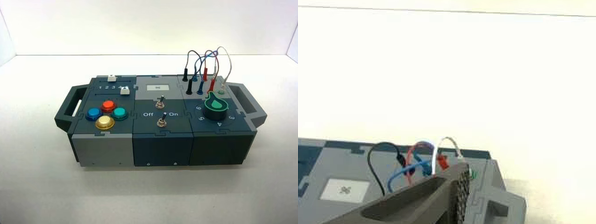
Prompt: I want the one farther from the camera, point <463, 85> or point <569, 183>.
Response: point <463, 85>

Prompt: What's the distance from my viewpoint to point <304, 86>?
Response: roughly 0.679 metres

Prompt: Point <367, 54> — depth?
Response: roughly 0.692 metres

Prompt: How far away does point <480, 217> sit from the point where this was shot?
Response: roughly 0.373 metres

